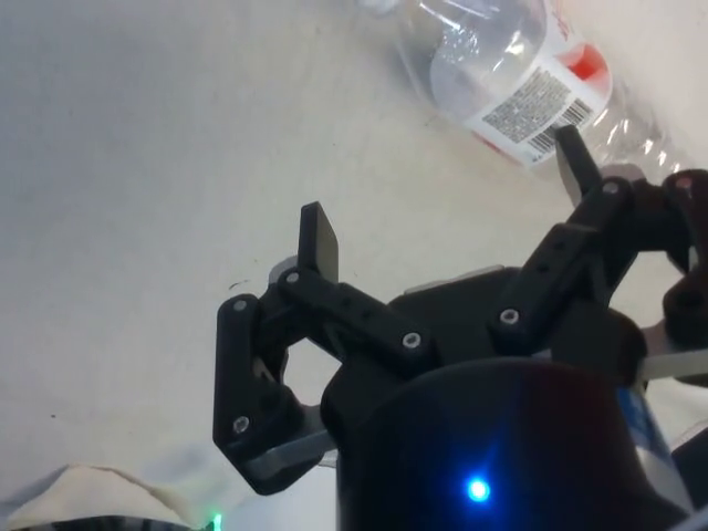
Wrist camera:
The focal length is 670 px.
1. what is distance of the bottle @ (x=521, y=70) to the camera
Somewhere near 0.278 metres.
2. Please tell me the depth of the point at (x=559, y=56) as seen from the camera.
About 0.280 metres from the camera.
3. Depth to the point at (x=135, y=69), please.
Roughly 0.319 metres from the viewpoint.
